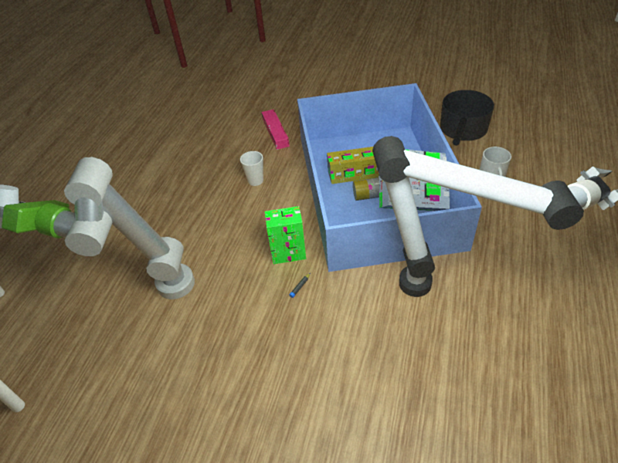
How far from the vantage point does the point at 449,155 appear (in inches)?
57.62

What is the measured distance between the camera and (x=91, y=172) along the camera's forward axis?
1114mm

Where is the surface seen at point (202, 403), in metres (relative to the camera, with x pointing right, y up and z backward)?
(-0.242, -0.394, -1.173)

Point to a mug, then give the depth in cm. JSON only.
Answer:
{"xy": [496, 157], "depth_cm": 161.0}

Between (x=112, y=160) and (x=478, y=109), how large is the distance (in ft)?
4.285

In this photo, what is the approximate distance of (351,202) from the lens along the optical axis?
158.4cm

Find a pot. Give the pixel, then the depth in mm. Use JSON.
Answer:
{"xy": [466, 108], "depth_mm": 1846}

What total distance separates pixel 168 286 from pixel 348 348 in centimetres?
50.3

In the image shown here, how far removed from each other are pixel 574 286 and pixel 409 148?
0.689 m

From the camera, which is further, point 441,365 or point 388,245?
point 388,245

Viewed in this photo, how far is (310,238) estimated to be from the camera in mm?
1496

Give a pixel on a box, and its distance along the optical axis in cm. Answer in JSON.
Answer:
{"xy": [351, 165], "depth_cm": 160.0}

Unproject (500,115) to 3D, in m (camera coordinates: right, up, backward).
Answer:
(0.687, 0.416, -1.842)

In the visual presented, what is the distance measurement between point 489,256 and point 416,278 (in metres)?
0.251

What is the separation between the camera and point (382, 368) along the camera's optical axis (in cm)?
120.3

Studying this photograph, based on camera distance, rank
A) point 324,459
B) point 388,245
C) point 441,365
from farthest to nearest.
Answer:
point 388,245
point 441,365
point 324,459

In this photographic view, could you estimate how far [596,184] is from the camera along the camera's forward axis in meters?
1.054

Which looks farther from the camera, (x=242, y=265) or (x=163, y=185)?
(x=163, y=185)

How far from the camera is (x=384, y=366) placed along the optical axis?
120.6 centimetres

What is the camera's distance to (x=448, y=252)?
4.655 ft
